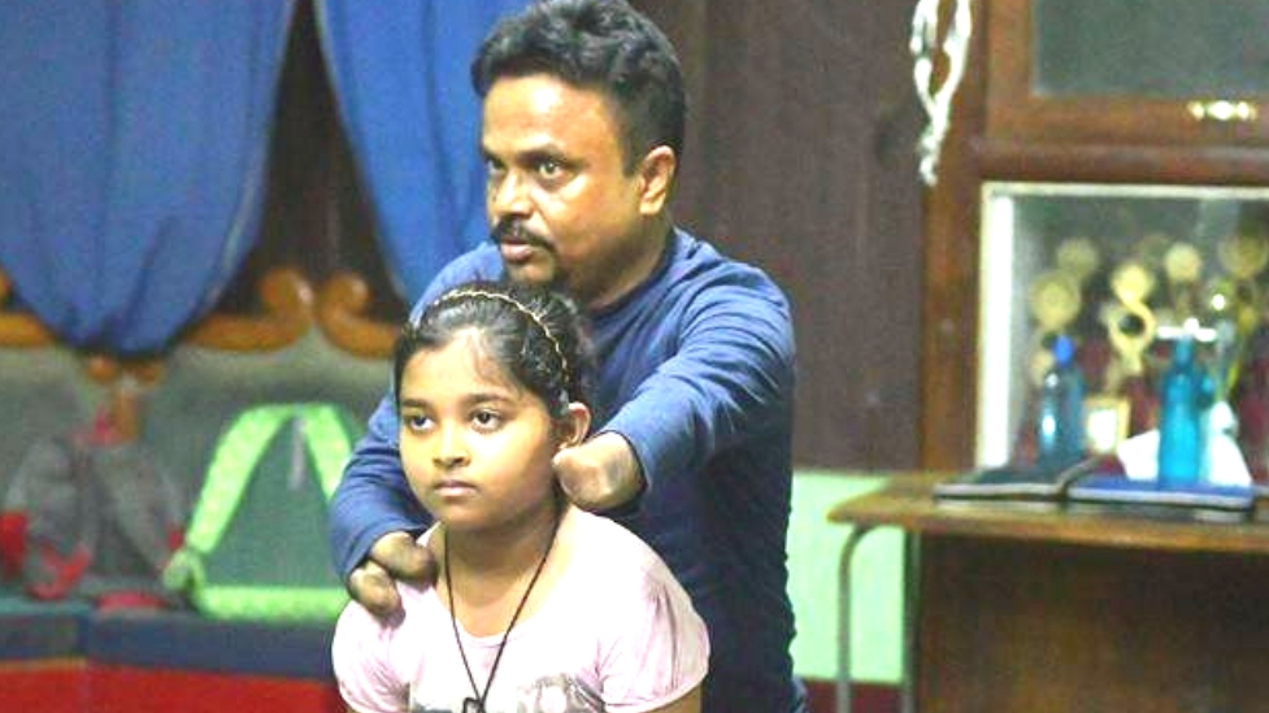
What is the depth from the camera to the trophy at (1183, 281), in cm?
905.8
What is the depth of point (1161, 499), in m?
7.996
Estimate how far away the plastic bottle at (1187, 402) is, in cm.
842.5
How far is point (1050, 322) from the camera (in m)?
9.188
